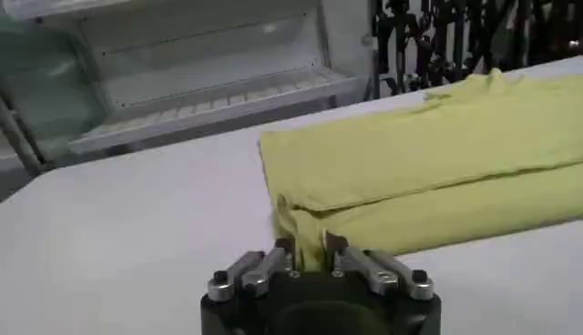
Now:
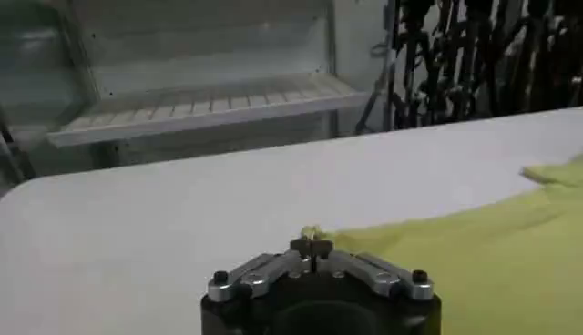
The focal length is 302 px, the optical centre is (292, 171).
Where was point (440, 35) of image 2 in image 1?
[423, 14]
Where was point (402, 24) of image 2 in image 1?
[387, 9]
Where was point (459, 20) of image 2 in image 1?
[445, 1]
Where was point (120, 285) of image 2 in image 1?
[118, 229]
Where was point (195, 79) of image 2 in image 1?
[198, 84]
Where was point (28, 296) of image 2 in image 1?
[49, 242]
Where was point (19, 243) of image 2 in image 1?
[43, 211]
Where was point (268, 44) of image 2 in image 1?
[263, 43]
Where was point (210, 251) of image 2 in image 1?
[191, 201]
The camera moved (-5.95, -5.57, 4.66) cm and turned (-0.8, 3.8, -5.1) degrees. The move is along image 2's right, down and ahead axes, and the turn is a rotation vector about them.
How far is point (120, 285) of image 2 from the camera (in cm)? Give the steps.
Same point in image 1: (118, 229)
Lens distortion: small
Without the rotation = (118, 229) rotated by (0.8, -3.8, 5.1) degrees = (86, 210)
Shift in y = 210 - 285 = -75 px
Pixels from centre = 210 - 171 = 39 px
Depth = (focal length × move down - pixels from centre × move ahead) / shift = (302 × (-5.57) - 39 × 4.66) / (-75) = (-1682.14 - 181.74) / (-75) = -1863.88 / (-75) = 24.9 cm
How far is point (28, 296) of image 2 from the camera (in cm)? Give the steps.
Same point in image 1: (49, 242)
Lens distortion: small
Without the rotation = (49, 242) rotated by (0.8, -3.8, 5.1) degrees = (9, 218)
Shift in y = 218 - 296 = -78 px
Pixels from centre = 218 - 171 = 47 px
Depth = (focal length × move down - pixels from centre × move ahead) / shift = (302 × (-5.57) - 47 × 4.66) / (-78) = (-1682.14 - 219.02) / (-78) = -1901.16 / (-78) = 24.4 cm
